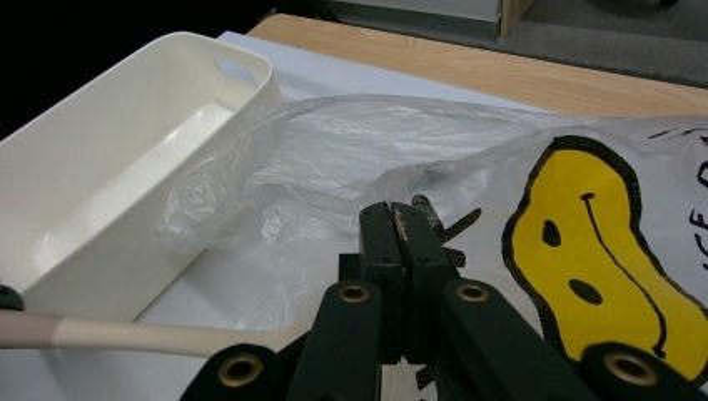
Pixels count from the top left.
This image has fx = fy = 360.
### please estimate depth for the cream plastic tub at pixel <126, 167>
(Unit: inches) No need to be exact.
Around 16in.

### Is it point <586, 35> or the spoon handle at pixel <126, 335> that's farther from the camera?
Probably point <586, 35>.

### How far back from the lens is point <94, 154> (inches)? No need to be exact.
Somewhere near 15in.

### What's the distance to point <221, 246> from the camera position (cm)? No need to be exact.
I'd say 32cm.

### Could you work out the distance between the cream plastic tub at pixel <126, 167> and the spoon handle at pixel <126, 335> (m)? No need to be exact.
Just about 0.31m.

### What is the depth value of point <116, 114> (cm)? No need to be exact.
Its depth is about 39cm.

